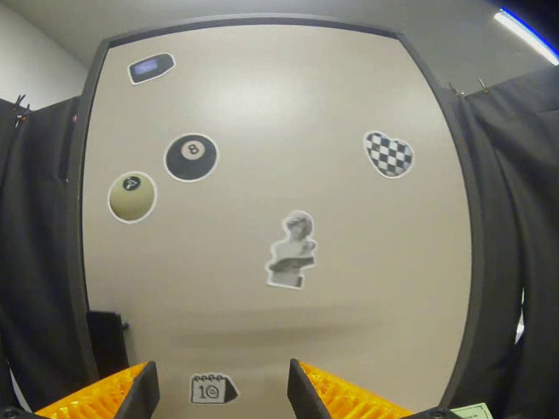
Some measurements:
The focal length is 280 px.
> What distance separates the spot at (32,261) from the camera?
About 758 millimetres
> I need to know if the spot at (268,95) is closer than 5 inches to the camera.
Nope
